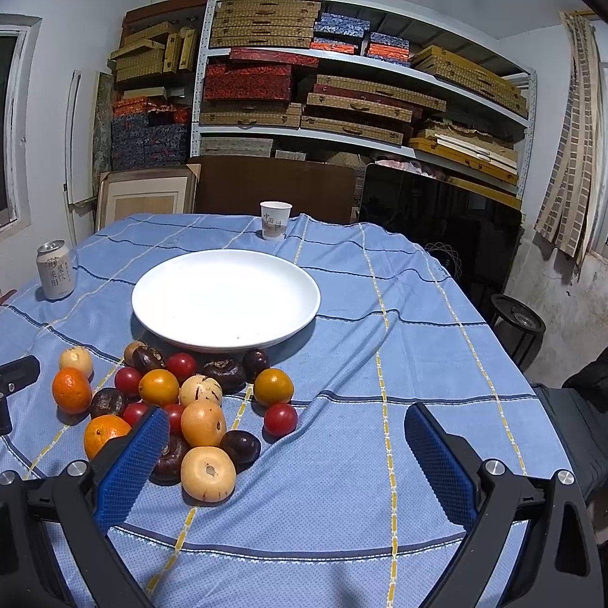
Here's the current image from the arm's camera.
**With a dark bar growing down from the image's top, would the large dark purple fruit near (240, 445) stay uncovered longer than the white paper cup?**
yes

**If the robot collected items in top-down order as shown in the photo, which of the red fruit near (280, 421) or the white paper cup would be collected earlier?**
the white paper cup

